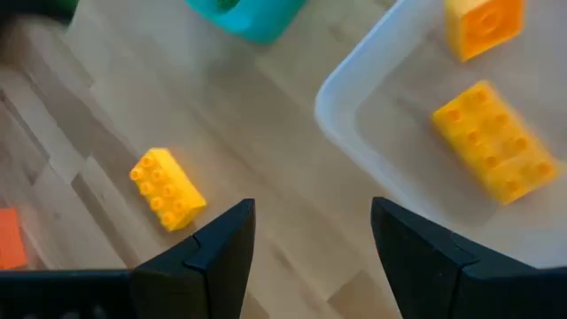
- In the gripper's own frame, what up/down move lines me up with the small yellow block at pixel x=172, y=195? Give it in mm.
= down by 51
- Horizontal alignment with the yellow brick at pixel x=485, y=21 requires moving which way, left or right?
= right
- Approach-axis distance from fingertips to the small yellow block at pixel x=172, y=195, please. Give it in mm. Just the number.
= 110
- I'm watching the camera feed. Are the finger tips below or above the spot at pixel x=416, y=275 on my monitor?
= above
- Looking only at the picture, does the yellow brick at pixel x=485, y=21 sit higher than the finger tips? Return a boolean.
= true
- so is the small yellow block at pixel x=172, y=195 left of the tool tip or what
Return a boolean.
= true
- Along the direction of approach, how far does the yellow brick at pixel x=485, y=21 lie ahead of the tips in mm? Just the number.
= 75
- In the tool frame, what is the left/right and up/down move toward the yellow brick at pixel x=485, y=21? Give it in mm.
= right by 95; up by 72
